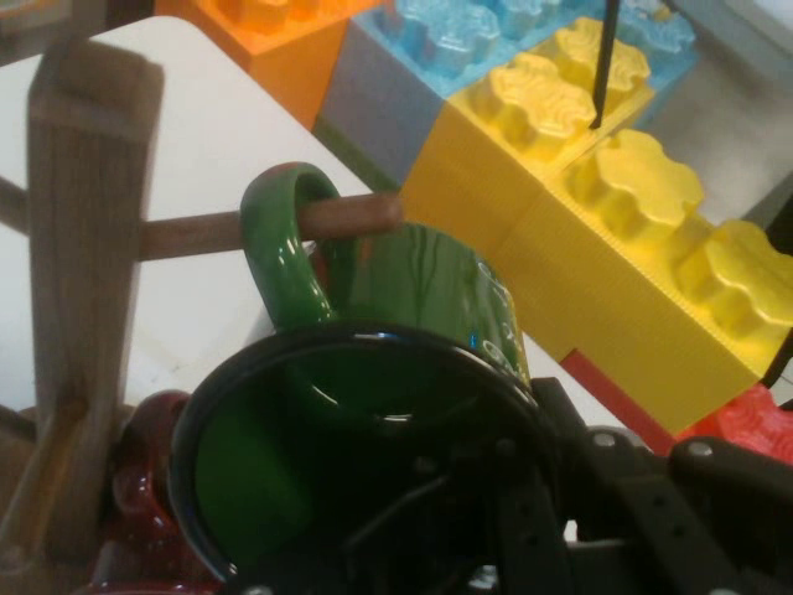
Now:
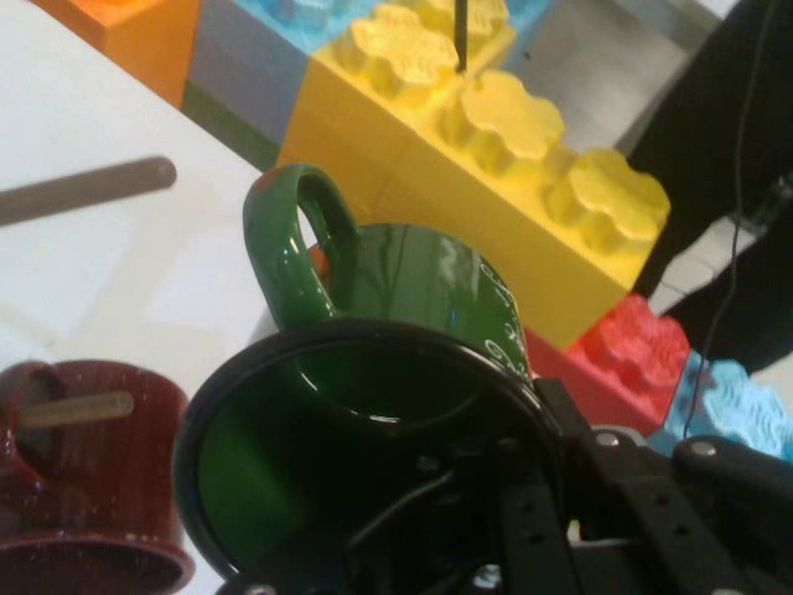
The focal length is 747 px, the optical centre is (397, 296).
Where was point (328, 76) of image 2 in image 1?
[461, 122]
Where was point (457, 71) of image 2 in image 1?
[591, 127]
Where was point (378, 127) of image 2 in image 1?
[505, 177]
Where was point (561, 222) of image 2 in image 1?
[692, 297]
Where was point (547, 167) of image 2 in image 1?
[678, 237]
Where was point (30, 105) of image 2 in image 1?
[181, 125]
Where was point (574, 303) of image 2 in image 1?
[695, 383]
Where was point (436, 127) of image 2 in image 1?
[566, 182]
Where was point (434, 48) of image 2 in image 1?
[571, 102]
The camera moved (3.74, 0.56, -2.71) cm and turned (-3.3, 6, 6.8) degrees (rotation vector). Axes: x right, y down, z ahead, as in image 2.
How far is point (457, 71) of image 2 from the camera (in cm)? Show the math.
Match in image 1: (591, 127)
Lens distortion: small
Without the rotation = (591, 127) rotated by (3.3, -6, -6.8) degrees = (488, 68)
Parallax in x = 488 − 457 = 31 px
Pixels from centre = 488 − 397 = 91 px
Depth = (focal length × move right − pixels from centre × move ahead) ÷ parallax = (747 × 3.74 − 91 × (-2.71)) ÷ 31 = (2793.78 − (-246.61)) ÷ 31 = 3040.39 ÷ 31 = 98.1 cm
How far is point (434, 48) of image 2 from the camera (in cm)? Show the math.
Match in image 1: (571, 102)
Lens distortion: small
Without the rotation = (571, 102) rotated by (3.3, -6, -6.8) degrees = (466, 44)
Parallax in x = 466 − 434 = 32 px
Pixels from centre = 466 − 397 = 69 px
Depth = (focal length × move right − pixels from centre × move ahead) ÷ parallax = (747 × 3.74 − 69 × (-2.71)) ÷ 32 = (2793.78 − (-186.99)) ÷ 32 = 2980.77 ÷ 32 = 93.1 cm
